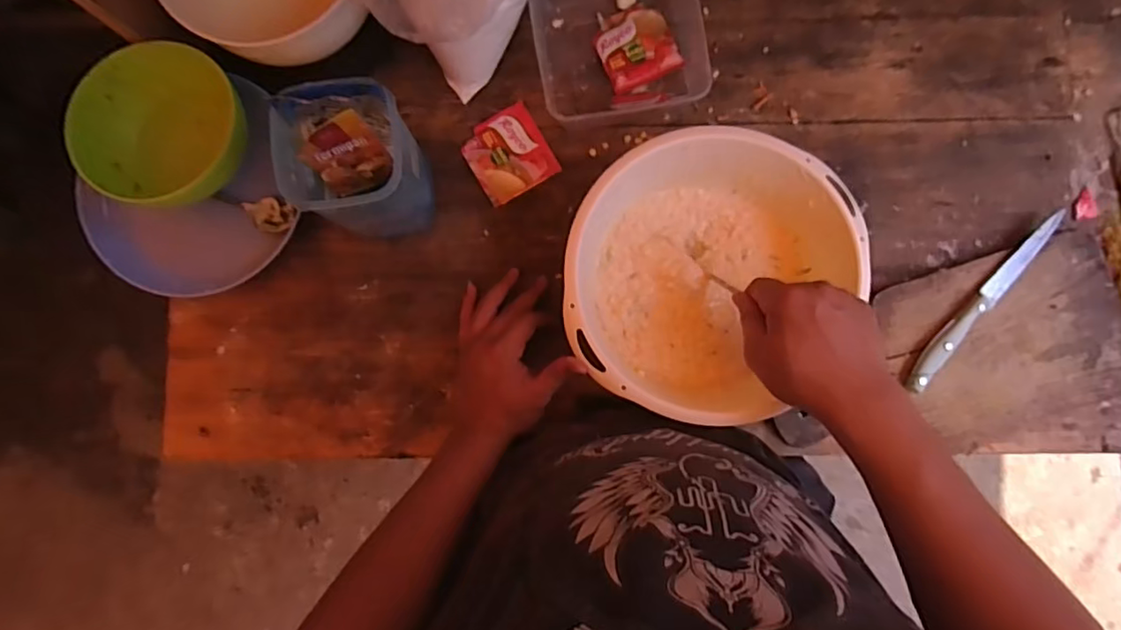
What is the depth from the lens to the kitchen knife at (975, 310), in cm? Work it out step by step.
Edge pixels: (1062, 207), (909, 389)
Actual size across the line of sight ≈ 22.7 cm
Size in the image = √((1062 − 909)² + (389 − 207)²) = 238 px
Focal length ≈ 580 px
Depth = focal length × actual size / size in the image = 580 × 22.7 / 238 = 55.3 cm
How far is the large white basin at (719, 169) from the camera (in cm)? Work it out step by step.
Edge pixels: (562, 277), (871, 275)
Actual size across the line of sight ≈ 27.5 cm
Size in the image = √((871 − 562)² + (277 − 275)²) = 309 px
Depth = focal length × actual size / size in the image = 580 × 27.5 / 309 = 51.6 cm
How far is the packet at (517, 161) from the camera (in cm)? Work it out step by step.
Edge pixels: (486, 119), (528, 190)
Actual size across the line of sight ≈ 8.5 cm
Size in the image = √((528 − 486)² + (190 − 119)²) = 82 px
Depth = focal length × actual size / size in the image = 580 × 8.5 / 82 = 60.1 cm
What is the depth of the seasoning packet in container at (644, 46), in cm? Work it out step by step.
Edge pixels: (602, 66), (671, 34)
Actual size across the line of sight ≈ 7.7 cm
Size in the image = √((671 − 602)² + (66 − 34)²) = 76 px
Depth = focal length × actual size / size in the image = 580 × 7.7 / 76 = 58.8 cm
